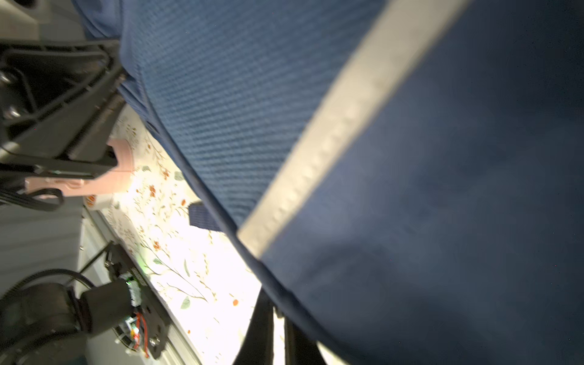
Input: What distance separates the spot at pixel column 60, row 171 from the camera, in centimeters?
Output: Close to 14.3 centimeters.
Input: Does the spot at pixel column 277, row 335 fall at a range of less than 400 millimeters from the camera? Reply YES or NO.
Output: YES.
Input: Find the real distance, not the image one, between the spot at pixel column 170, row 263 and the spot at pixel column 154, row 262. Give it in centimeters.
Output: The distance is about 4.6 centimeters.
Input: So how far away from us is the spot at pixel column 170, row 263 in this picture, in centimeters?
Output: 28.6 centimeters.
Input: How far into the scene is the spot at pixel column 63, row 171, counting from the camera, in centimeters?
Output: The spot at pixel column 63, row 171 sits about 14.4 centimeters away.
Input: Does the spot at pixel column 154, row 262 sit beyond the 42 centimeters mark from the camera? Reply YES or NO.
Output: NO.
